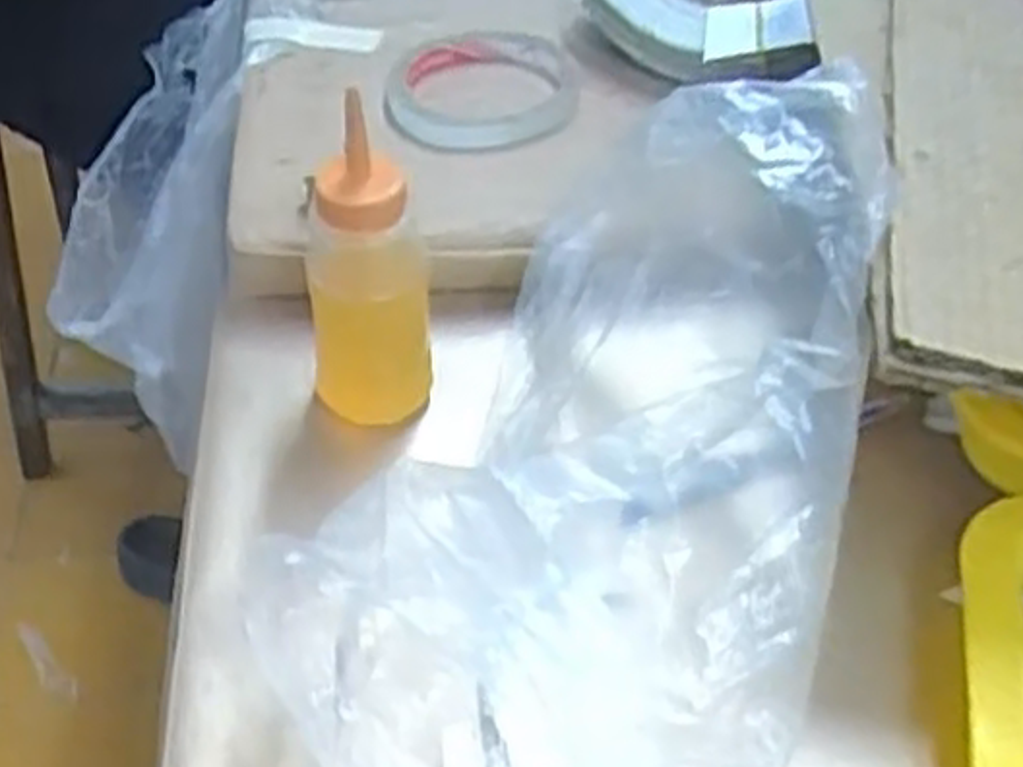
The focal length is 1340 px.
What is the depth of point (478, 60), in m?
0.679
